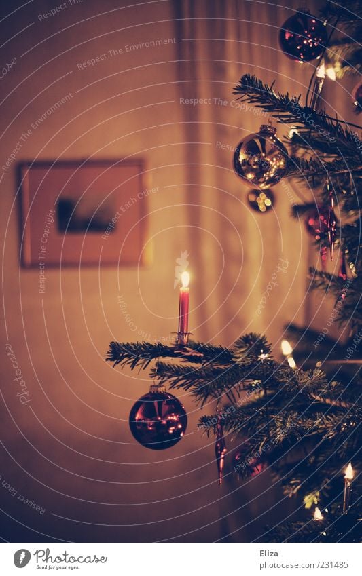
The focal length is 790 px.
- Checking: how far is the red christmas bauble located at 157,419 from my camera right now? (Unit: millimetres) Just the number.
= 912
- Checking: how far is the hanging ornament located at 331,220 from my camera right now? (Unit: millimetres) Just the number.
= 869
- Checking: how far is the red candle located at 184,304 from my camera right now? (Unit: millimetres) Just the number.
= 889
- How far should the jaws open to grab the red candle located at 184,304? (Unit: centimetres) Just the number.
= 1.0
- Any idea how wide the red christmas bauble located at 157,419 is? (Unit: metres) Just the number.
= 0.067
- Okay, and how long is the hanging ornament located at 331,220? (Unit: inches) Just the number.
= 3.4
